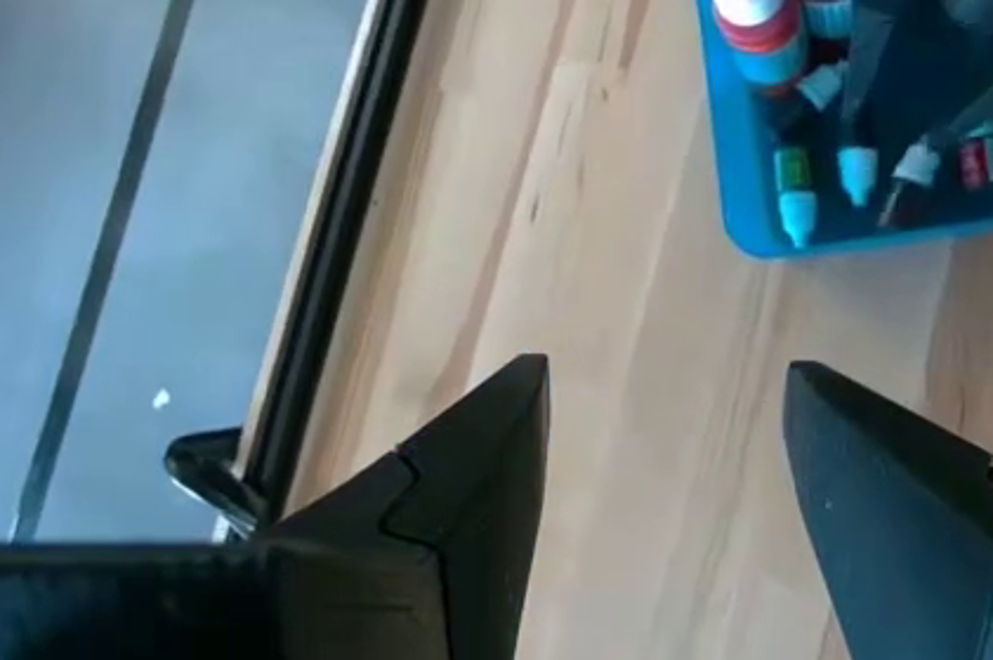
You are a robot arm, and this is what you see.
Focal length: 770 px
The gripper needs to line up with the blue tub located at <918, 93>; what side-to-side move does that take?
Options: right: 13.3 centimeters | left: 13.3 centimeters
right: 13.3 centimeters
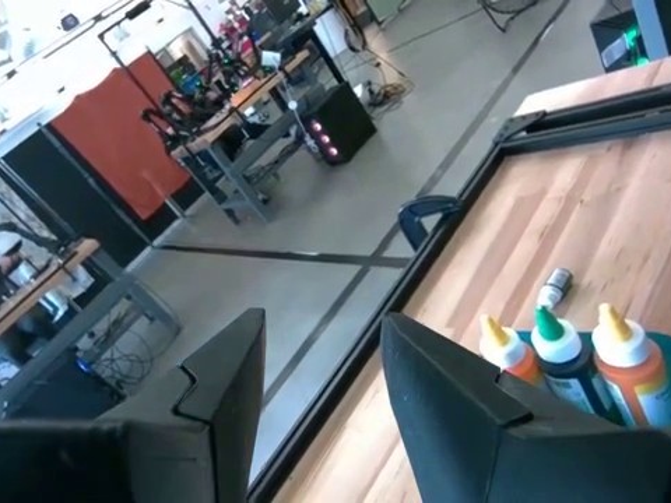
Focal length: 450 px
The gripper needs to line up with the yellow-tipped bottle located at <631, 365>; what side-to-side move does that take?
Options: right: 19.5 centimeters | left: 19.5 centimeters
right: 19.5 centimeters
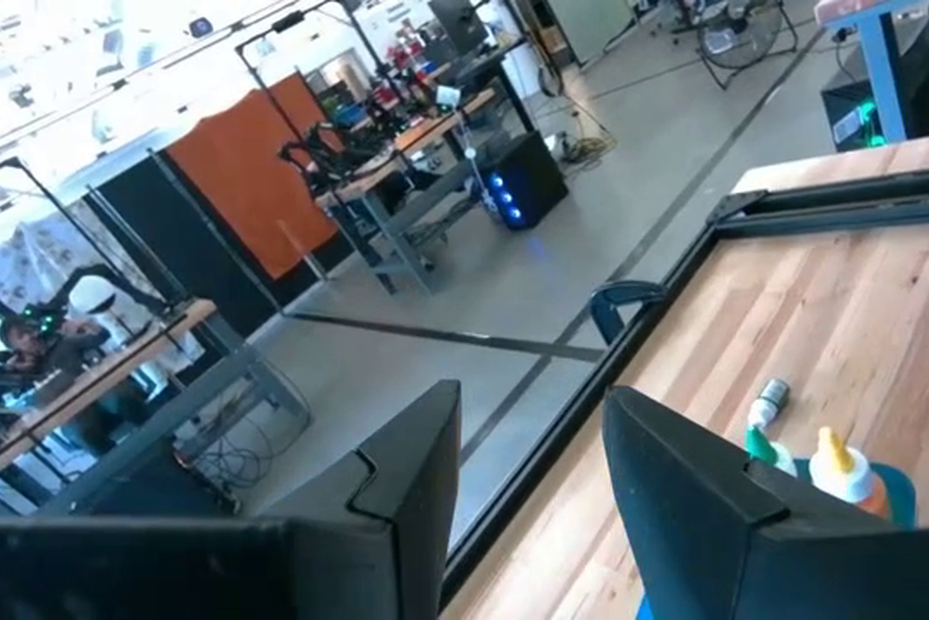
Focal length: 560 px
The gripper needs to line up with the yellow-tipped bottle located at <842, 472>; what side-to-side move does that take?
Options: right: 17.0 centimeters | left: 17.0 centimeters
right: 17.0 centimeters
